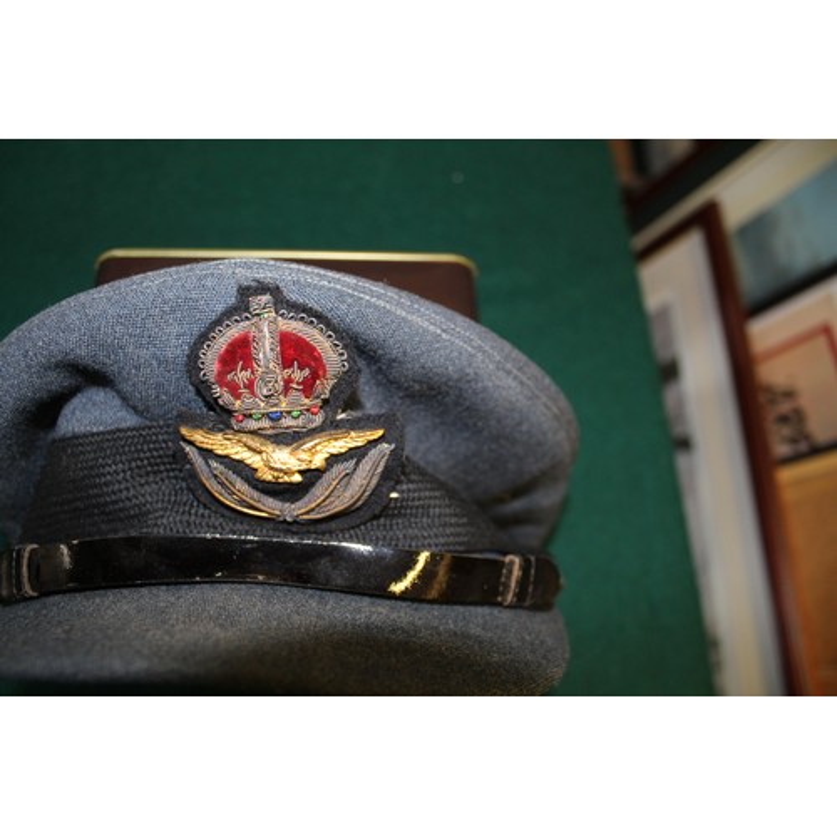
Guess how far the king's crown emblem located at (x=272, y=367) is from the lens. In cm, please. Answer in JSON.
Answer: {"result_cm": 23.0}
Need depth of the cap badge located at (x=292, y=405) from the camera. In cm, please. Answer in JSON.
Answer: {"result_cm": 23.6}
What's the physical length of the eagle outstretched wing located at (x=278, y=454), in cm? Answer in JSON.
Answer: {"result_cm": 5.4}
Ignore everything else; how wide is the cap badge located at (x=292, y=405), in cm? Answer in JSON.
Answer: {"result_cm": 6.6}
